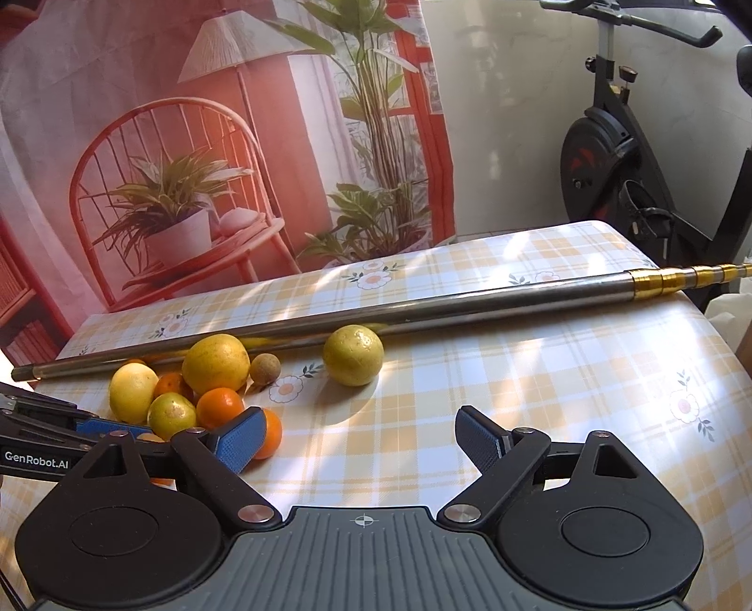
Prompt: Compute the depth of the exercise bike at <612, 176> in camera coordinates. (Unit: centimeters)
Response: Looks like 72.7 centimeters.

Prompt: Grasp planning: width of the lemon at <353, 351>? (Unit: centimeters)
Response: It measures about 4.6 centimeters.

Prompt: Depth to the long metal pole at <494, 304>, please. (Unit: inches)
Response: The depth is 11.0 inches.

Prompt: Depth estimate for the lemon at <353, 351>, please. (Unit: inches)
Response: 10.1 inches, roughly.

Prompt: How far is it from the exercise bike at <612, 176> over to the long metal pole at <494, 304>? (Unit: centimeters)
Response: I get 84.6 centimeters.

